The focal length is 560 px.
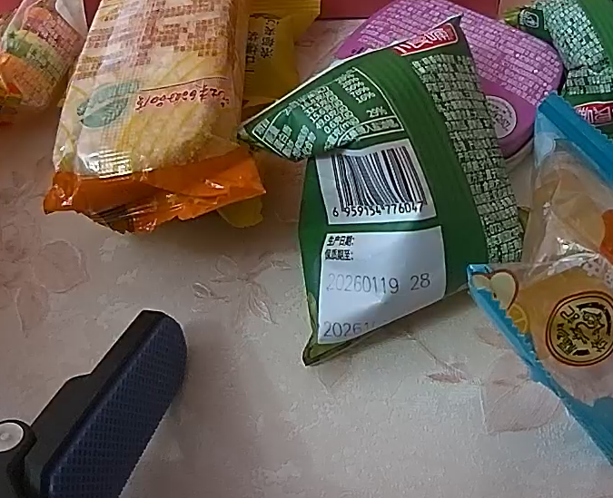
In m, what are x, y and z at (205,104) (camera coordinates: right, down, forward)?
(-0.021, -0.028, 0.108)

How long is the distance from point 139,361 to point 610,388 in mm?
90

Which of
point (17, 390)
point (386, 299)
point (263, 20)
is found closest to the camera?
point (386, 299)

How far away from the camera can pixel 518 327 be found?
92 millimetres

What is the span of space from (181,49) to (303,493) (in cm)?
9.6

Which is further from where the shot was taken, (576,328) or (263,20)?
(263,20)

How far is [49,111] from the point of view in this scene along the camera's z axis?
0.174m

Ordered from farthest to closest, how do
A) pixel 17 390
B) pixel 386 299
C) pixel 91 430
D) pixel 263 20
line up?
pixel 263 20, pixel 17 390, pixel 386 299, pixel 91 430

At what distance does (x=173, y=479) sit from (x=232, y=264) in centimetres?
5.3

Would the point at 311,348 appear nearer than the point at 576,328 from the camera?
No

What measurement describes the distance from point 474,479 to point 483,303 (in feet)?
0.123

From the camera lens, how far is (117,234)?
14.3 cm

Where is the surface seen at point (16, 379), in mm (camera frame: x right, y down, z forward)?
(-74, 35, 126)

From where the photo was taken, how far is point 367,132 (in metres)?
0.099

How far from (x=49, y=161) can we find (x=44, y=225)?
24mm

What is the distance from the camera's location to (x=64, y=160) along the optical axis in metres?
0.110

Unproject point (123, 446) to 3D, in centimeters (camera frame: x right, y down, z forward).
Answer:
(-3.4, 3.6, 9.2)

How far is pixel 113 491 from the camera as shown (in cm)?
8.7

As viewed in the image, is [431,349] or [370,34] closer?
[431,349]

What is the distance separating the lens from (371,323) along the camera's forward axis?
0.352 ft

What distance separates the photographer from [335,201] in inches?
4.20

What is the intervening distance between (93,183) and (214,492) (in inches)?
2.61

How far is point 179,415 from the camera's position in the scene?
0.117m
